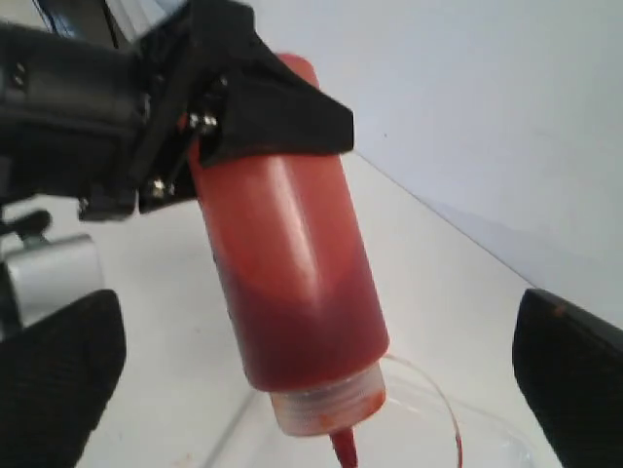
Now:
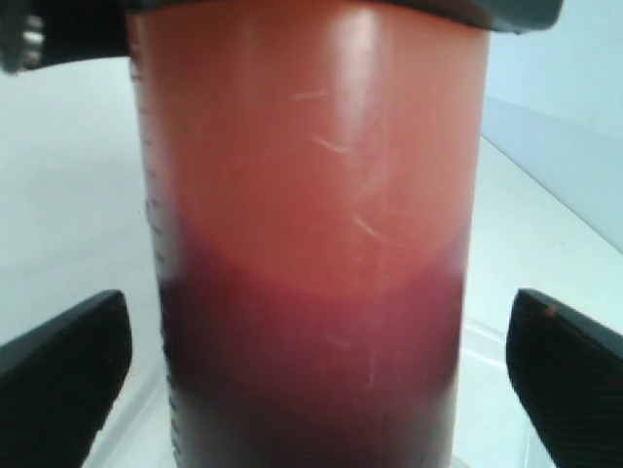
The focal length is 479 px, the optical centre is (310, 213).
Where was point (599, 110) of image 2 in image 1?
[556, 226]
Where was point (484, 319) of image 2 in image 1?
[478, 409]
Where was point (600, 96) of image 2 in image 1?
[553, 215]
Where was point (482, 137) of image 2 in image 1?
[477, 245]
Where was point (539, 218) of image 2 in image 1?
hidden
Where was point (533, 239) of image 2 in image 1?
hidden
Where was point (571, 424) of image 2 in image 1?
on the gripper
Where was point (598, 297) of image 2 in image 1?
hidden
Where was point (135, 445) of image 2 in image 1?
out of view
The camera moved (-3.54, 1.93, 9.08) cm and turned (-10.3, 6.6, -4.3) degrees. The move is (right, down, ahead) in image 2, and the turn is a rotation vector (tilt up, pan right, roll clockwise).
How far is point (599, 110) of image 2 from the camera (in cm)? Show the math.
In image 1: (556, 226)
Lens distortion: small
Without the rotation = (556, 226) rotated by (10.3, -6.6, 4.3) degrees = (493, 157)
Shift in x = 493 - 599 = -106 px
Pixels from centre = 493 - 310 = 183 px
Depth = (focal length × move right - pixels from centre × move ahead) / shift = (479 × (-3.54) - 183 × 9.08) / (-106) = (-1695.66 - 1661.64) / (-106) = -3357.3 / (-106) = 31.7 cm
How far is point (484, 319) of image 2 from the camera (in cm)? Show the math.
In image 1: (478, 409)
Lens distortion: small
Without the rotation = (478, 409) rotated by (10.3, -6.6, 4.3) degrees = (400, 319)
Shift in x = 400 - 484 = -84 px
Pixels from centre = 400 - 310 = 90 px
Depth = (focal length × move right - pixels from centre × move ahead) / shift = (479 × (-3.54) - 90 × 9.08) / (-84) = (-1695.66 - 817.2) / (-84) = -2512.86 / (-84) = 29.9 cm
